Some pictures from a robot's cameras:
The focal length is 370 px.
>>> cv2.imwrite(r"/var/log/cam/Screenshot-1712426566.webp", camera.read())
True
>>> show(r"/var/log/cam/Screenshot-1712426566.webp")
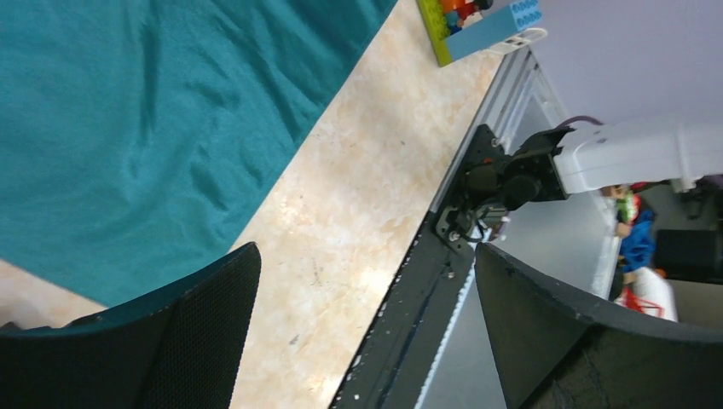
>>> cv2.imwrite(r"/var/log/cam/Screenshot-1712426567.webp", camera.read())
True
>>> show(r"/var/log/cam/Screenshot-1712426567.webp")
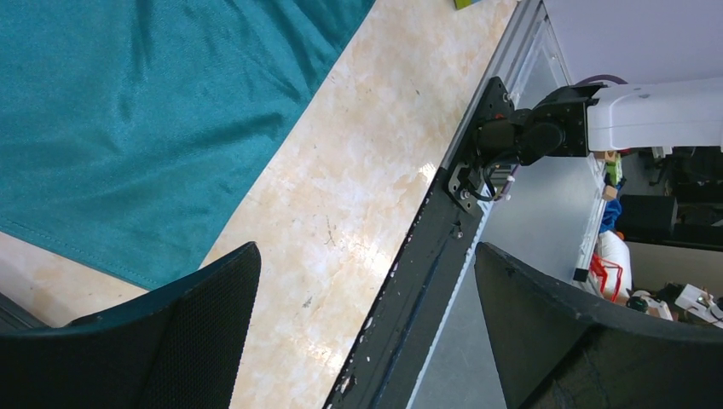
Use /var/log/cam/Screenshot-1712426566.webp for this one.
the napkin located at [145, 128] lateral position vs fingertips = left: 177 mm
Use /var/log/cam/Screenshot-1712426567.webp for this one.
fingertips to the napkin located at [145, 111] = 192 mm
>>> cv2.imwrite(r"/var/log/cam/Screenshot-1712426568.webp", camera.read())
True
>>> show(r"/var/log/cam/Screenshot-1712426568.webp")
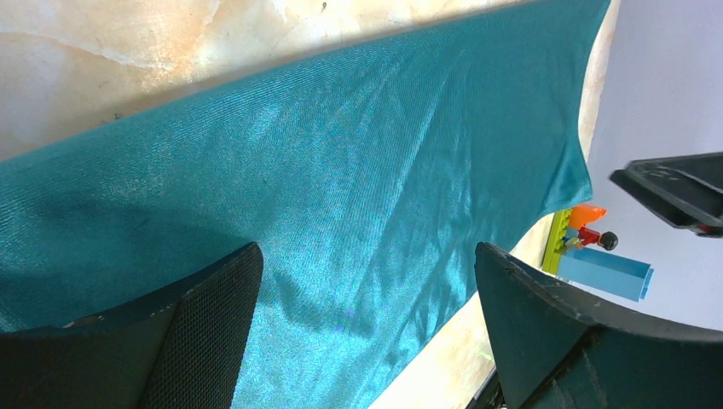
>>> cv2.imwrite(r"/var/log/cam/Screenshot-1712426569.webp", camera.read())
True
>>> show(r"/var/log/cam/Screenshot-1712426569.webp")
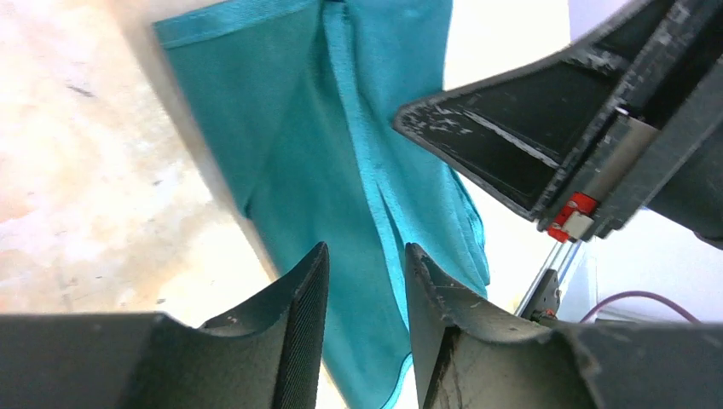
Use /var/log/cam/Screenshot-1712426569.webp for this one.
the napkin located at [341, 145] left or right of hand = left
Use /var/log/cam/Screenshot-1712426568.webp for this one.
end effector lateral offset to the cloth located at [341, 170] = left: 13 mm
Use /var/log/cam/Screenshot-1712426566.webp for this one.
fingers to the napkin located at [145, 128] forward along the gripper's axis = 152 mm
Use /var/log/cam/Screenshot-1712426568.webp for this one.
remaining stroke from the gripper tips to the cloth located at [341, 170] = 45 mm
